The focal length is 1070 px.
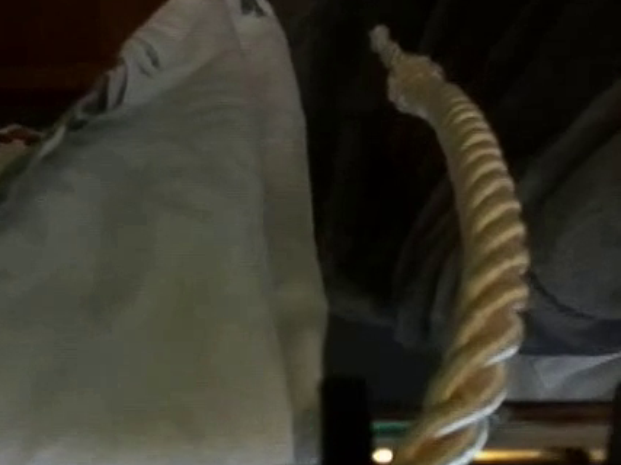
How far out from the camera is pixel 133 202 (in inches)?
9.40

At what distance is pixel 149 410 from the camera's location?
188mm

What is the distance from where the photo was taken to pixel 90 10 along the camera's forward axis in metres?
1.033

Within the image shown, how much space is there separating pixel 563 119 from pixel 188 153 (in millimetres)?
194

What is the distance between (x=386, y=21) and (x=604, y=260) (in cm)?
29.4

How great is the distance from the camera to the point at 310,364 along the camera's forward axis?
0.199 m

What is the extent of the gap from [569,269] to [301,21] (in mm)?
274

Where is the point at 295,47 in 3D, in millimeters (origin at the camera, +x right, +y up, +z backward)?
(-8, 91, -543)

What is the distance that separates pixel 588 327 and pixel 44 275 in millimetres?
185

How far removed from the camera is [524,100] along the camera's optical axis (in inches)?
16.86

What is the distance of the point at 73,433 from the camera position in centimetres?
18.4

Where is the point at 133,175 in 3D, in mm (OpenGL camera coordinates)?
(-41, 13, -249)

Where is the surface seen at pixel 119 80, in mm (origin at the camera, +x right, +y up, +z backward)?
(-52, 41, -298)

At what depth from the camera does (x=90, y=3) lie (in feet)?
3.378

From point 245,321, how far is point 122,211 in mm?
47

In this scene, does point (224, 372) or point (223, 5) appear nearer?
point (224, 372)

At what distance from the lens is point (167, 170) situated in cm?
25.1

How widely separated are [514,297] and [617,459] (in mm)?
40

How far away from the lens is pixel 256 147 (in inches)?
11.09
